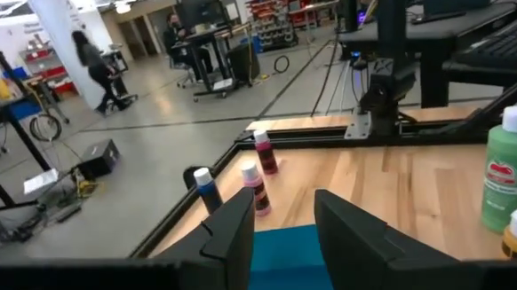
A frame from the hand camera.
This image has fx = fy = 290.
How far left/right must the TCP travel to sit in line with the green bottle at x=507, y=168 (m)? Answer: 0.267 m right.
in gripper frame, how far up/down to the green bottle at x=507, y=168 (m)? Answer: 0.073 m down.
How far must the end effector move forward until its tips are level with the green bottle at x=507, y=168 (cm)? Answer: 19.6 cm.
